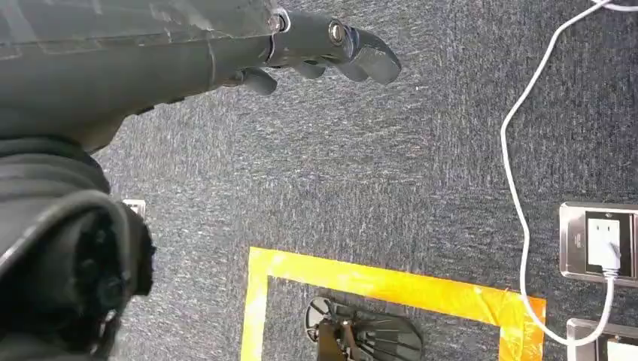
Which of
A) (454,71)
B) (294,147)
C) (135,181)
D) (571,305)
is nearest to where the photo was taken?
(571,305)

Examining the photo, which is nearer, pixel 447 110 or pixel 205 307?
pixel 447 110

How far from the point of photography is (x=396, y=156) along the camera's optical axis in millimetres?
619

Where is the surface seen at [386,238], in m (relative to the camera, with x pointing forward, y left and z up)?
(0.616, -0.118, -0.107)

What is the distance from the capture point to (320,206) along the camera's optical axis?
687mm

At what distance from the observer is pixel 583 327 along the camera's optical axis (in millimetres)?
459

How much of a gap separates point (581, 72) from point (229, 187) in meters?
0.735

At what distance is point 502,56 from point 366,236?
403mm

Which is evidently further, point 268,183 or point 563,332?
point 268,183

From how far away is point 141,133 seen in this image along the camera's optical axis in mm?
999

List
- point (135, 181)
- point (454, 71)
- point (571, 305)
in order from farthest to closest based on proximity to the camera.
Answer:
point (135, 181), point (454, 71), point (571, 305)

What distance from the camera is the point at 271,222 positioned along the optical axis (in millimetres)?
744

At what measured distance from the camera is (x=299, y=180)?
0.716 metres

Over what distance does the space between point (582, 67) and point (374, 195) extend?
39.2 centimetres

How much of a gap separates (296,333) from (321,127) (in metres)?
0.452

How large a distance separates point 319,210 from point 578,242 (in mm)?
446

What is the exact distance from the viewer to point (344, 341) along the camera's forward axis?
1.853 ft

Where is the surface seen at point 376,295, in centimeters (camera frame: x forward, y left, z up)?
(61.4, -10.0, -21.8)

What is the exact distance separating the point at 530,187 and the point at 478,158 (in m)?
0.090

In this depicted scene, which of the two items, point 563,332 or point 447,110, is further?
point 447,110

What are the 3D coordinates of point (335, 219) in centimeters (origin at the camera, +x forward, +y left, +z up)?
(66.9, -2.3, -7.7)

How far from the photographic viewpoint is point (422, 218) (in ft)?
1.927

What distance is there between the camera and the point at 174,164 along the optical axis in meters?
0.915
